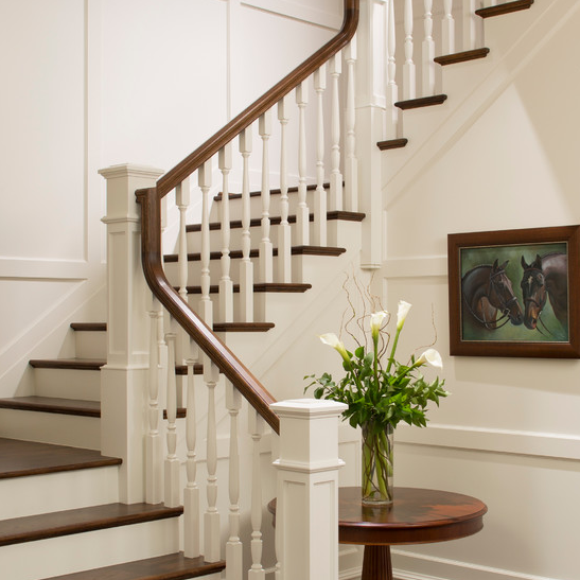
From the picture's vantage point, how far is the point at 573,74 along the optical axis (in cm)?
417

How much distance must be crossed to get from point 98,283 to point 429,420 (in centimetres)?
189

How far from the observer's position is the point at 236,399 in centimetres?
351

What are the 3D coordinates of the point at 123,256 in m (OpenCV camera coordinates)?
(-0.63, -0.13, 3.80)

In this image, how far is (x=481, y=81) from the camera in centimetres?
451

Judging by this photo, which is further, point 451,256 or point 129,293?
point 451,256

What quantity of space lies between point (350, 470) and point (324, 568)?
5.20 feet

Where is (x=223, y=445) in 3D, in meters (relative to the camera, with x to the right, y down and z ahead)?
(-0.28, 0.64, 4.07)

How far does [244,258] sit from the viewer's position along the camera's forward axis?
4.24 metres

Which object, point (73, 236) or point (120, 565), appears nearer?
point (120, 565)

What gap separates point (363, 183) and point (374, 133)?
0.25m

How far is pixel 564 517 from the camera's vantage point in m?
4.14

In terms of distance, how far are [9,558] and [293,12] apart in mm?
4114

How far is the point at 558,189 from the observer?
419 centimetres

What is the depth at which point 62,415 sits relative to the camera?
4256 mm

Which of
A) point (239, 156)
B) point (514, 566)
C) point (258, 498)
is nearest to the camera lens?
point (258, 498)

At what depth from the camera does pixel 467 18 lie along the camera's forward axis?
4602mm

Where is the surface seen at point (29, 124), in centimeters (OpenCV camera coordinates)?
(-129, -82, 498)

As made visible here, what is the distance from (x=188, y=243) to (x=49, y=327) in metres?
0.84

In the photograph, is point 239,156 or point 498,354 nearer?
point 498,354

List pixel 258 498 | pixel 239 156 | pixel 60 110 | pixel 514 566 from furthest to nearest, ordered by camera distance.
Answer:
pixel 239 156 → pixel 60 110 → pixel 514 566 → pixel 258 498

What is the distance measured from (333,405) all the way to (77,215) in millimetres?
2429

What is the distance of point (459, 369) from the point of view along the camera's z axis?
456 centimetres
